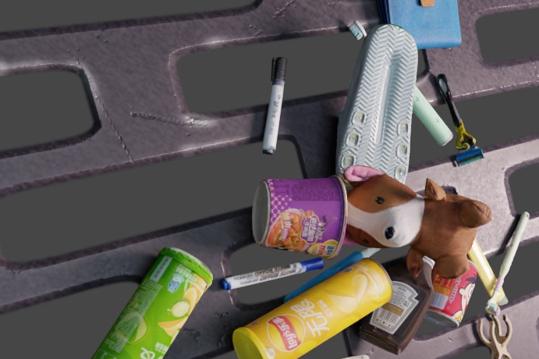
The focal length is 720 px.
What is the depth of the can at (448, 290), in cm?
104.9
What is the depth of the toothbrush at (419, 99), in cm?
103.7
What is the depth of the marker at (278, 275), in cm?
93.4
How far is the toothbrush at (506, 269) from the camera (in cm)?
113.2
